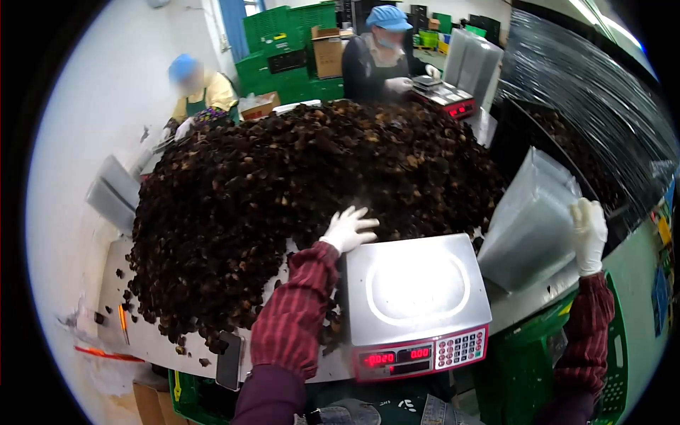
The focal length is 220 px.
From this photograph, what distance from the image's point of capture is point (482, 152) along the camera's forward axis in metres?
0.682

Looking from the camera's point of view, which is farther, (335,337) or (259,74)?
(259,74)

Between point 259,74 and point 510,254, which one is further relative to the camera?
point 259,74

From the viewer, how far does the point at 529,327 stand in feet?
1.415

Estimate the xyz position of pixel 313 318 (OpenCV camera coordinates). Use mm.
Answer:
(-75, 155, 329)

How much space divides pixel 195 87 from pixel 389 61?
4.148ft

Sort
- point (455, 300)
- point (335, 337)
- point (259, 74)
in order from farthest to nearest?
point (259, 74) → point (335, 337) → point (455, 300)

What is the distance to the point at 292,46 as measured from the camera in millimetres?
1632

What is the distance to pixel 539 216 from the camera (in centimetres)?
31.3

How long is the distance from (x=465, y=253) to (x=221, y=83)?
1.603 meters

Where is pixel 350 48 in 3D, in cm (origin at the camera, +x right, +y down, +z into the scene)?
(-4.9, -98.6, 92.8)

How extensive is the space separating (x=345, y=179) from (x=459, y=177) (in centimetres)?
34.6

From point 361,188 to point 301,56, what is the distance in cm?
223.5

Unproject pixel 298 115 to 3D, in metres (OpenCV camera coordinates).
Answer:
(-0.184, -0.326, 0.582)

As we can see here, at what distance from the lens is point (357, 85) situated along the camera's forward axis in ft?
3.401

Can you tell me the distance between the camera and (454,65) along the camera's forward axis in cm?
93.2

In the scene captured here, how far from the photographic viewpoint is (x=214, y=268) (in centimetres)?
51.3

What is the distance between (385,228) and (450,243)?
174mm

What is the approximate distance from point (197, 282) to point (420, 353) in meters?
0.622

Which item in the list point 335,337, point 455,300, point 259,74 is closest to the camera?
point 455,300

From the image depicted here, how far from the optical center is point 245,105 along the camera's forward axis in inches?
71.80

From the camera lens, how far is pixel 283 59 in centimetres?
177.2
